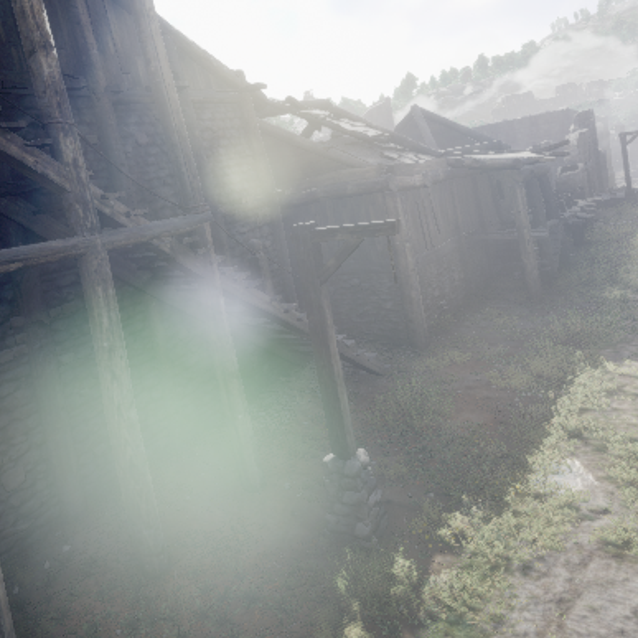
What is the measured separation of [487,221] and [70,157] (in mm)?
19093

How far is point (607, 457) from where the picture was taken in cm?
1005

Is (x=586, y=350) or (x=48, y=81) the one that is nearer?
(x=48, y=81)

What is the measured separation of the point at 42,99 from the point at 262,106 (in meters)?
8.47

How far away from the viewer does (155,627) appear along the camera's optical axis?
24.1 ft

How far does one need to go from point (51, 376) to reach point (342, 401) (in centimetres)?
490

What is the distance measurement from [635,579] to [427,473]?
10.7 feet

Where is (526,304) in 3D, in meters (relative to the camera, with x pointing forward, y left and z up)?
(19.36, -6.85, 0.69)

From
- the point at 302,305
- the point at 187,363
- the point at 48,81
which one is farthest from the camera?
the point at 302,305

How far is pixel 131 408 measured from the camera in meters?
7.66

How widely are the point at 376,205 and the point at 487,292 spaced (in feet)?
23.2

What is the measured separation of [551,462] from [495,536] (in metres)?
2.31

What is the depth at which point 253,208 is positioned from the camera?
13568 mm

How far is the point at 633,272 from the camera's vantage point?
20925 mm

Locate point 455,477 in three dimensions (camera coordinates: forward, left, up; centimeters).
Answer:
(1005, -222, -259)

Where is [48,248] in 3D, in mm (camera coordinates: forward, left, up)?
(6511, 3604, 930)

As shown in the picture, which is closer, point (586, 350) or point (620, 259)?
point (586, 350)

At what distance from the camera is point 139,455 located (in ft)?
25.6

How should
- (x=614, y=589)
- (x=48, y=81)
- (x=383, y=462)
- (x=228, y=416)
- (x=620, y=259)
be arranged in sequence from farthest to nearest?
(x=620, y=259)
(x=383, y=462)
(x=228, y=416)
(x=614, y=589)
(x=48, y=81)

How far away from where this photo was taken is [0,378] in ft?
26.7

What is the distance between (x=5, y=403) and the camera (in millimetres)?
8224

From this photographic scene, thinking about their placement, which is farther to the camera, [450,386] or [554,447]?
[450,386]

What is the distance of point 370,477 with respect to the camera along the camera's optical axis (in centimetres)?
870
